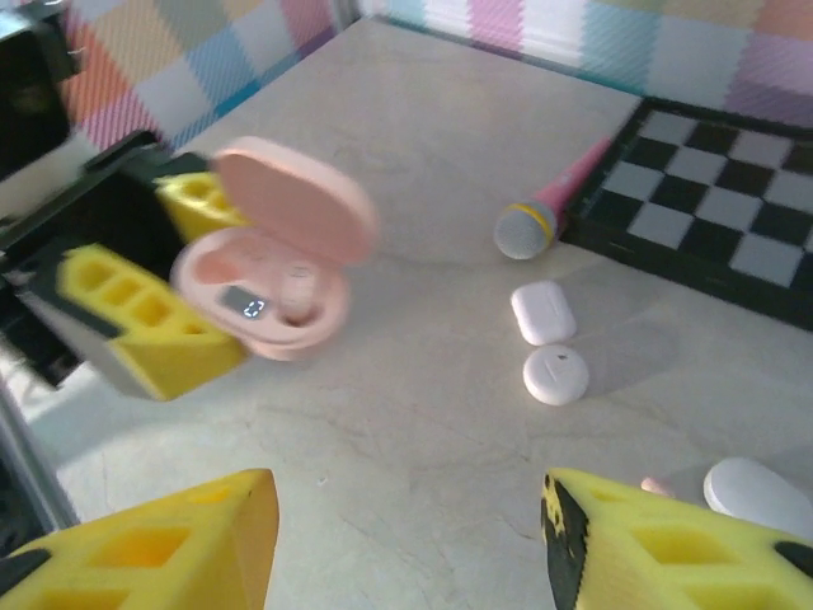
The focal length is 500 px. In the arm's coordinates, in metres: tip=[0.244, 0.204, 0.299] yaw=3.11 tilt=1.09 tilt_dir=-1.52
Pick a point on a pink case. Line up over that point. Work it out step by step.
Pink case: at (273, 273)
Where the gripper would land: below the image
Offset right in the image ≈ -0.049 m
Offset up in the image ≈ 0.084 m
Image right, in the arm's axes = (cos(yaw), sin(yaw)) = (cos(3.11), sin(3.11)) = (-1.000, 0.032)
Image up, in the arm's axes = (-sin(yaw), cos(yaw)) = (-0.032, -1.000)
Move = offset right * image right + offset up * image up = -0.049 * (-1.000, 0.032) + 0.084 * (-0.032, -1.000) = (0.046, -0.086) m
Goal = tip + move = (0.244, 0.204) + (0.046, -0.086) = (0.290, 0.118) m
Length of the move = sqrt(0.046^2 + (-0.086)^2) = 0.098 m
Lined up to begin with (within 0.02 m)? 0.098 >= 0.02, so no
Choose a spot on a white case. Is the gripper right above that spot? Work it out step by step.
White case: at (762, 493)
Where the gripper would land: below the image
Offset right in the image ≈ 0.183 m
Offset up in the image ≈ 0.061 m
Image right, in the arm's axes = (cos(yaw), sin(yaw)) = (cos(3.11), sin(3.11)) = (-1.000, 0.032)
Image up, in the arm's axes = (-sin(yaw), cos(yaw)) = (-0.032, -1.000)
Move = offset right * image right + offset up * image up = 0.183 * (-1.000, 0.032) + 0.061 * (-0.032, -1.000) = (-0.185, -0.055) m
Goal = tip + move = (0.244, 0.204) + (-0.185, -0.055) = (0.059, 0.149) m
Length of the move = sqrt((-0.185)^2 + (-0.055)^2) = 0.193 m
Lined up (within 0.02 m)? 0.193 >= 0.02, so no
